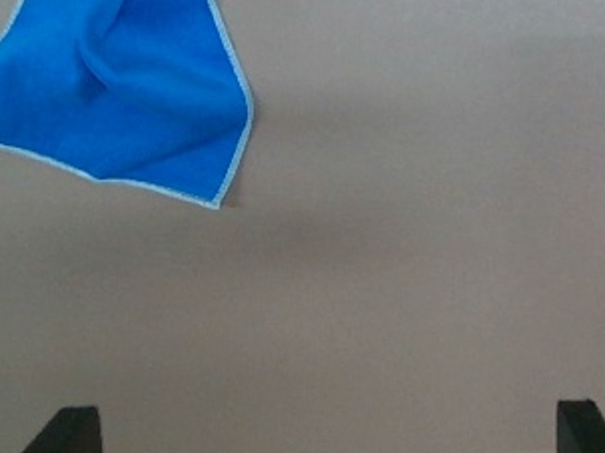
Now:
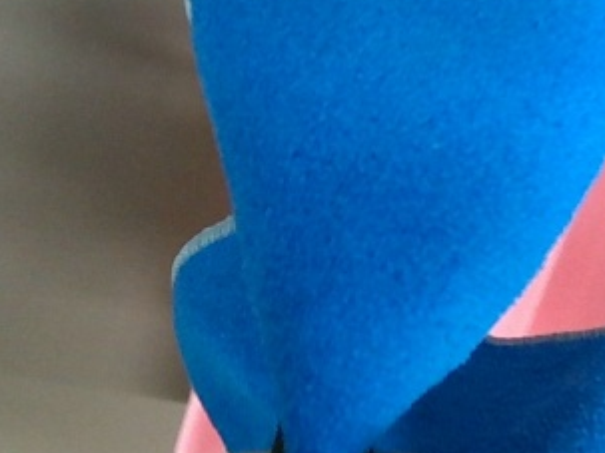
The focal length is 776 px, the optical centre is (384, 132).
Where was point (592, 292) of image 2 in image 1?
out of view
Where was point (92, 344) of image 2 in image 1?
hidden
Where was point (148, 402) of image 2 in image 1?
out of view
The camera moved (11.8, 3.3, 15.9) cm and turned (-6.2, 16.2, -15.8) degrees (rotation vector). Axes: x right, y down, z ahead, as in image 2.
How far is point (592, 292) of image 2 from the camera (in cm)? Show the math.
Same point in image 1: out of view, so can't triangulate
Estimated depth ≈ 50.1 cm
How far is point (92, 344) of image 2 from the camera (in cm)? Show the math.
Same point in image 1: hidden, so can't triangulate
Estimated depth ≈ 50.1 cm
